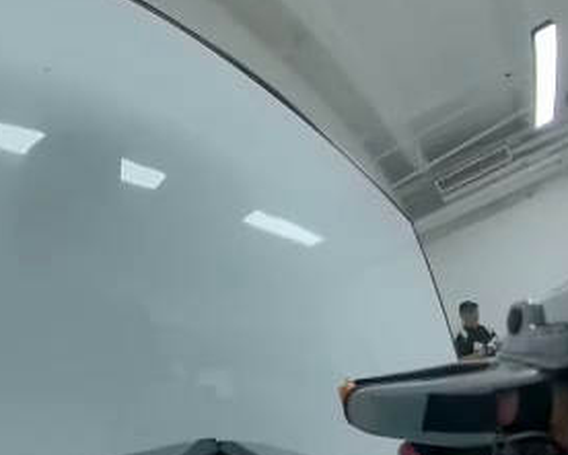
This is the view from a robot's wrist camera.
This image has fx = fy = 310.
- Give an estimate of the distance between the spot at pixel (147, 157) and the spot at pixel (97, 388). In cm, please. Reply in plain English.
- Just about 16.2 centimeters.
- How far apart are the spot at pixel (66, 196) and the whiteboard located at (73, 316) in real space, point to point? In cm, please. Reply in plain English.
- Roughly 7.0 centimeters.
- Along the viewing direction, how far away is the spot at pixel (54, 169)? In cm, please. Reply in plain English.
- Around 14.9 centimeters.
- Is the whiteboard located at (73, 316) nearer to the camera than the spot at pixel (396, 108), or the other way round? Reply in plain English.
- The whiteboard located at (73, 316) is the nearer one.
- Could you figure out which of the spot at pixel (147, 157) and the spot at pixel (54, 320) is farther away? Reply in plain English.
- The spot at pixel (147, 157) is more distant.
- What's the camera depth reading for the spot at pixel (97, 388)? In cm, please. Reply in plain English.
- About 11.3 centimeters.
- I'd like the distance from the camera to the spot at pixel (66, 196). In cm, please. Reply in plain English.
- Close to 14.8 centimeters.
